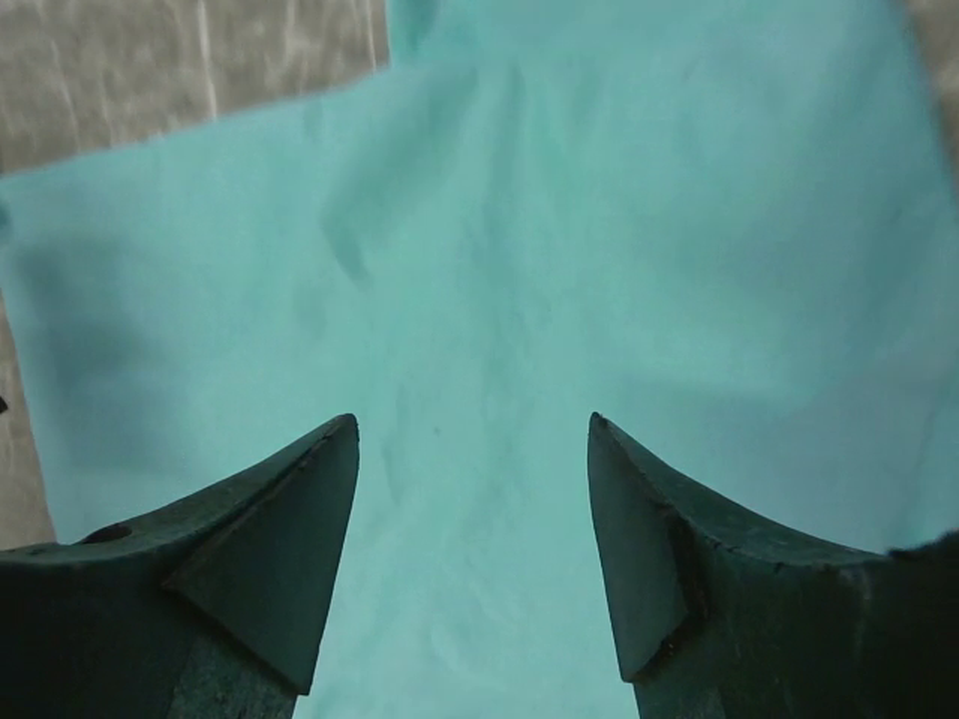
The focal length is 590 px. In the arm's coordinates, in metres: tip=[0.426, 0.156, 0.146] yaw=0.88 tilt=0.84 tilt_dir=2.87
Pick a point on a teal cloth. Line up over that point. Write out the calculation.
Teal cloth: pixel (664, 216)
Where the gripper would land: (597, 365)
Gap right in the picture ≈ 0.026 m
Gap up in the picture ≈ 0.062 m
Picture right, in the arm's axes = (cos(yaw), sin(yaw)) = (cos(0.88), sin(0.88)) = (0.637, 0.771)
Picture up, in the arm's axes = (-sin(yaw), cos(yaw)) = (-0.771, 0.637)
Move = gap right * picture right + gap up * picture up = 0.026 * (0.637, 0.771) + 0.062 * (-0.771, 0.637) = (-0.031, 0.060) m
New position = tip + move = (0.426, 0.156) + (-0.031, 0.060) = (0.395, 0.216) m
Length of the move = sqrt((-0.031)^2 + 0.060^2) = 0.068 m
Lined up already (within 0.02 m)? 0.068 >= 0.02, so no
